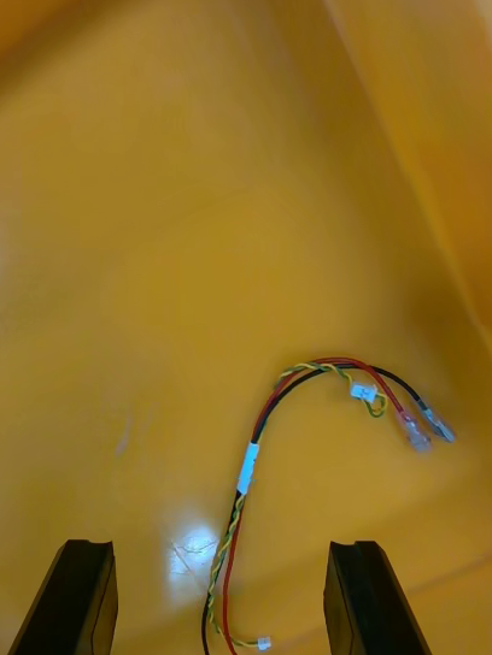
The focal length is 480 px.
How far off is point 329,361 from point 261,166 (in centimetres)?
7.6

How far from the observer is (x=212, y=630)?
8.75 inches

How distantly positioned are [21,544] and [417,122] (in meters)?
0.227

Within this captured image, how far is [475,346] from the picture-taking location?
18.5 cm

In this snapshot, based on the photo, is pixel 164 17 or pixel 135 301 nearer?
pixel 164 17

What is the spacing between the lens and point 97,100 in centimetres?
15.2

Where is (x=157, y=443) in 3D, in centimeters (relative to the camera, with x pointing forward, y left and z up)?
(19.2, 3.6, -4.7)

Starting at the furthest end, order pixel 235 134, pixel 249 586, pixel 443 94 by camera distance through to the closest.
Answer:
pixel 249 586 > pixel 235 134 > pixel 443 94

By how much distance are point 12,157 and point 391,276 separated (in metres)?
0.139

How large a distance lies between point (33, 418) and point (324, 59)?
16.8cm

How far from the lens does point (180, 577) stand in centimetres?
21.3

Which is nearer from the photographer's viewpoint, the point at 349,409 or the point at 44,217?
the point at 44,217

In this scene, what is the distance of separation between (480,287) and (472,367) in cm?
3.6

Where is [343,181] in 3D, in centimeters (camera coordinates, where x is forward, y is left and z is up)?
(16.4, -3.3, 5.0)

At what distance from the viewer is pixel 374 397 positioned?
174mm

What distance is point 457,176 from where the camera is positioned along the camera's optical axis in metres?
0.146

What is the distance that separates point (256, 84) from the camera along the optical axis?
154 mm

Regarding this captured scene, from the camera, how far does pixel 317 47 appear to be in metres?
0.151

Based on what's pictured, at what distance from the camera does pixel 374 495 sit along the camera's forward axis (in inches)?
8.01

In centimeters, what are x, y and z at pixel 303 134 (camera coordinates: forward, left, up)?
(15.9, -1.9, 6.5)

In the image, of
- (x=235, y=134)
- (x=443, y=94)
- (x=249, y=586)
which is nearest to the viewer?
(x=443, y=94)

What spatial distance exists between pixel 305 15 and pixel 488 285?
10.7 cm
